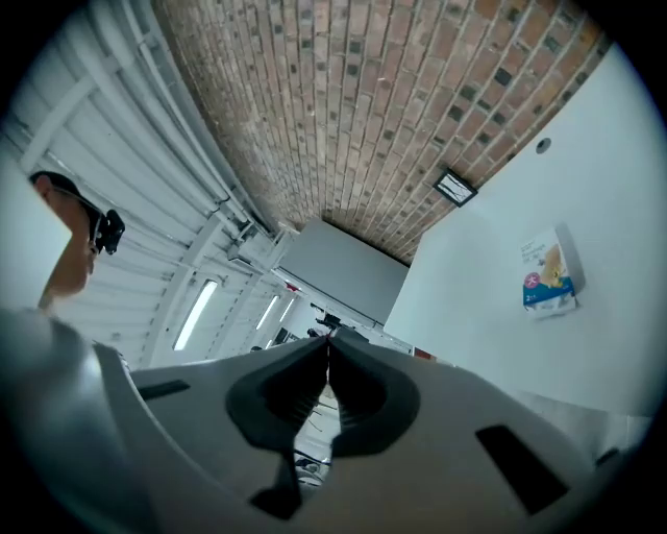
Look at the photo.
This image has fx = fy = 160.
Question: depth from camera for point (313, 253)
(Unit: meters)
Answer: 1.198 meters

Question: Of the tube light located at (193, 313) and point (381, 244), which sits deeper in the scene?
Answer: the tube light located at (193, 313)

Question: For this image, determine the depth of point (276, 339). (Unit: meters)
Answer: 3.865 meters

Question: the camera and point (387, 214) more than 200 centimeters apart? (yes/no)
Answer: no

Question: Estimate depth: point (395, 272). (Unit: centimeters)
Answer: 119.0 centimeters

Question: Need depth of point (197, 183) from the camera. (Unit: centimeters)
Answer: 112.5 centimeters

